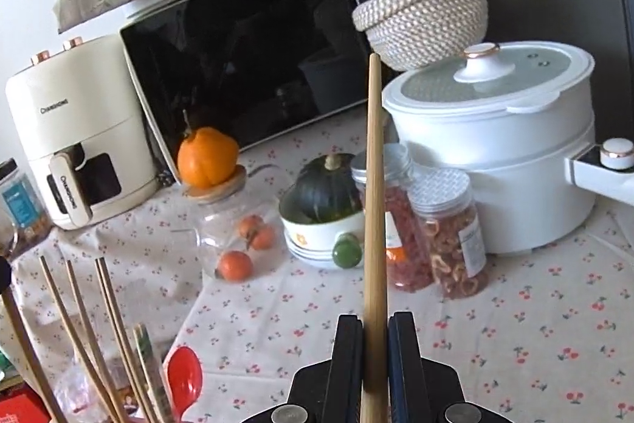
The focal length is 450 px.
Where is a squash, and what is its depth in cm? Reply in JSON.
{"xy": [206, 153], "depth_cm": 51.6}
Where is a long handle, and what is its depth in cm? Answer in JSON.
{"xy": [44, 386], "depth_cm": 18.3}
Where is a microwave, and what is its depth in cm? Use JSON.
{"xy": [256, 52], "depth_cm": 61.4}
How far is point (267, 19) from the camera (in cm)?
59.9
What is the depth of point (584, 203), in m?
0.455
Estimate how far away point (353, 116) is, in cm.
75.8
